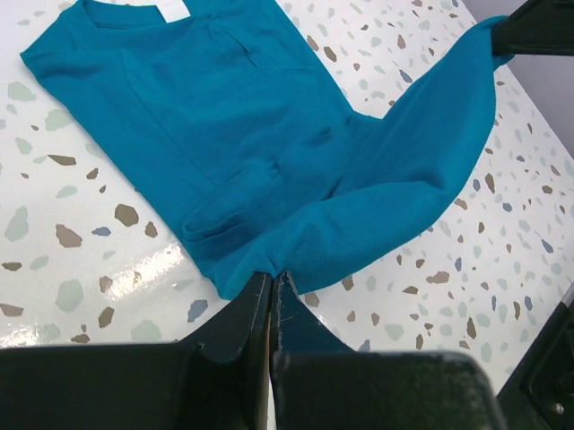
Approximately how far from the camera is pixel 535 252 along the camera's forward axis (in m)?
0.420

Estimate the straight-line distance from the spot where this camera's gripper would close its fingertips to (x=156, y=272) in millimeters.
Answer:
143

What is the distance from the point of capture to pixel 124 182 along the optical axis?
26.6 cm

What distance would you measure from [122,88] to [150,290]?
16.4 centimetres

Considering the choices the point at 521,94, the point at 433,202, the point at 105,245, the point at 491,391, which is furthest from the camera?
the point at 521,94

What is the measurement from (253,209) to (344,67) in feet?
0.693

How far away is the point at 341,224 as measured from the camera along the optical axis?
0.144 meters

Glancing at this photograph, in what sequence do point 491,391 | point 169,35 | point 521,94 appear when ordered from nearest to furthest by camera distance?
1. point 491,391
2. point 169,35
3. point 521,94

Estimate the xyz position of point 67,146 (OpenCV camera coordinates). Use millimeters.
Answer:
(-168, -53, 259)

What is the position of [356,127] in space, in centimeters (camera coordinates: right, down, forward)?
(6.5, -9.2, 35.7)

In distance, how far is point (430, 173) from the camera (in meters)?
0.153

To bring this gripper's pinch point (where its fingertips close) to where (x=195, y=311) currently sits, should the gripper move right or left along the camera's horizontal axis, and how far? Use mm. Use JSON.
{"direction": "left", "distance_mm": 64}

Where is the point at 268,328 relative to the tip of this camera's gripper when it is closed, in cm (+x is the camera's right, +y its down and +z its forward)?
(0.2, 0.3, -6.1)

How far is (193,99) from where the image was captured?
11.87 inches

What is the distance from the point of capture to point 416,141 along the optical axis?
0.565 ft

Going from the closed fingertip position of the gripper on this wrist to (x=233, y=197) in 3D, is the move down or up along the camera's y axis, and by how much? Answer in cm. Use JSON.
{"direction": "up", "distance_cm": 4.1}

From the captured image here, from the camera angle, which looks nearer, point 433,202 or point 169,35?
point 433,202

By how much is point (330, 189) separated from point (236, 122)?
10.2 centimetres

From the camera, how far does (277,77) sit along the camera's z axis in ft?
1.118

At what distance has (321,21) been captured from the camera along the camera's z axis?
1.304 ft

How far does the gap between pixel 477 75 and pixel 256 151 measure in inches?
7.27

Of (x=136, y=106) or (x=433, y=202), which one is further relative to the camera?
(x=136, y=106)

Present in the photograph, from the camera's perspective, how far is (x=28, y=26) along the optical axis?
0.896ft

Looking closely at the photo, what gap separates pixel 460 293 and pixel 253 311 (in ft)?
1.065

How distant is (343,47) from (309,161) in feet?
0.553

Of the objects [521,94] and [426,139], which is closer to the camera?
[426,139]

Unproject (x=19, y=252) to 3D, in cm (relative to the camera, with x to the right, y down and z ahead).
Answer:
(-18.1, 2.3, 22.9)
